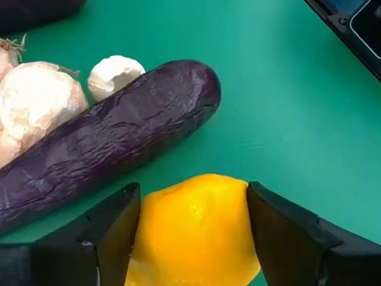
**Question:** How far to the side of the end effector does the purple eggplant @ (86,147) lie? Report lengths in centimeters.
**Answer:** left: 4.8 cm

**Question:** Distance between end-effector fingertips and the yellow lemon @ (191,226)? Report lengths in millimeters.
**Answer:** 22 mm

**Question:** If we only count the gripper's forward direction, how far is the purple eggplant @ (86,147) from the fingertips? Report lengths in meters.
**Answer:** 0.012 m

